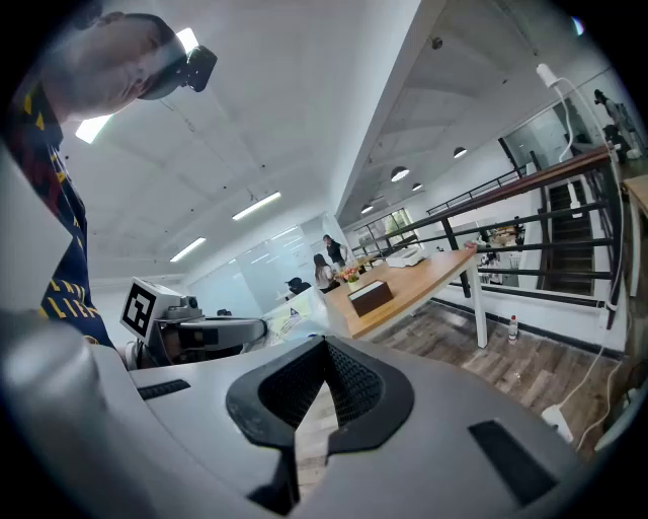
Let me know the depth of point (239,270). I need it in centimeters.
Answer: About 410.9 centimeters from the camera.
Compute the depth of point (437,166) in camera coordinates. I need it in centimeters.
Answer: I'd say 449.1 centimeters.
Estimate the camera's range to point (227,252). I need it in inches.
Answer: I'd estimate 159.6 inches.
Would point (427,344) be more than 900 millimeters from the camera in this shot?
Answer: yep
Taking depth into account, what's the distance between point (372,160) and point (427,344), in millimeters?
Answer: My estimate is 4764 millimeters.
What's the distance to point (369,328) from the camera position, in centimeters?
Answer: About 60.1 centimeters.
